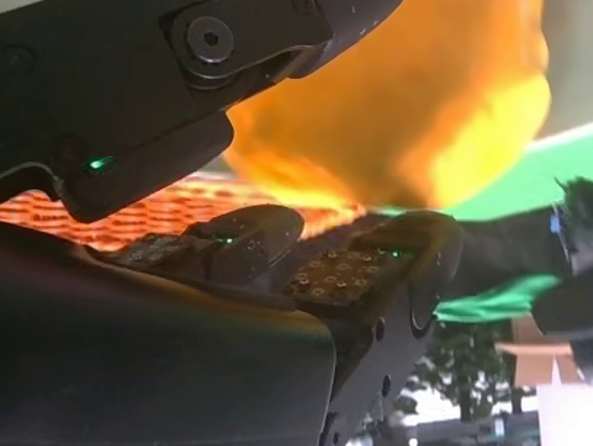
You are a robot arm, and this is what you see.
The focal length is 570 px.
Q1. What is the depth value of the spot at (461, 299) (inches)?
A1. 42.1 inches

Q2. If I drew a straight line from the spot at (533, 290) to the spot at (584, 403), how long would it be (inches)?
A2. 64.7 inches

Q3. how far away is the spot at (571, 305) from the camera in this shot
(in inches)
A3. 9.3 inches

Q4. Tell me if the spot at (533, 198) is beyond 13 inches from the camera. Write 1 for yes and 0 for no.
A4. 1

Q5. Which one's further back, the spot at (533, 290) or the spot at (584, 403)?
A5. the spot at (584, 403)

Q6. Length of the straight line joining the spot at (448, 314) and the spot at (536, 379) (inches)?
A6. 63.2 inches

